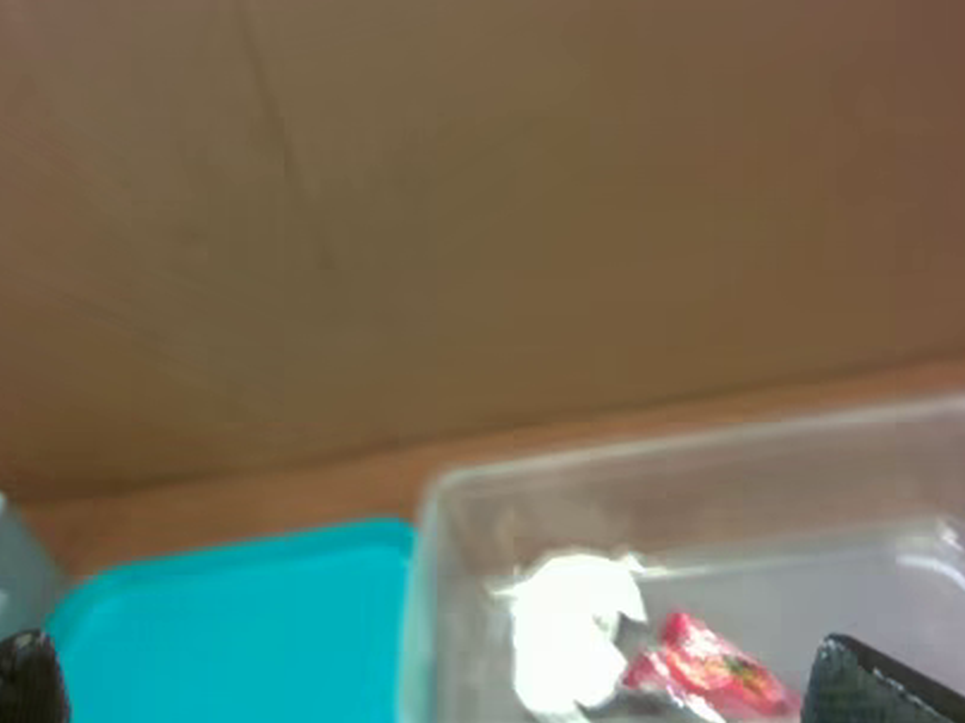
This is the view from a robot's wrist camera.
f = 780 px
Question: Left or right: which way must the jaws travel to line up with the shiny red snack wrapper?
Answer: right

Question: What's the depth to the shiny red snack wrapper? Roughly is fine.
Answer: about 40 cm

